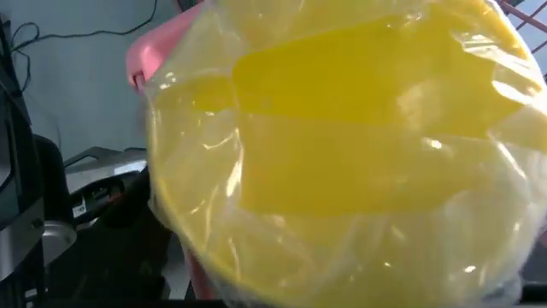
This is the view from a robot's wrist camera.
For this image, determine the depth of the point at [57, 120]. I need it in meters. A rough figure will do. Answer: 1.12
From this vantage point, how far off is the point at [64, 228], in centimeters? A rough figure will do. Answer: 40
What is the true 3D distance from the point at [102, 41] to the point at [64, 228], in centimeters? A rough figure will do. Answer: 114
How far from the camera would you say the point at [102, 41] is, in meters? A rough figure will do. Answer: 1.24
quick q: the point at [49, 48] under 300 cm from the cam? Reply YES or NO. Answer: YES
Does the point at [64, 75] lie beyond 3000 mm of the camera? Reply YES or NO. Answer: NO
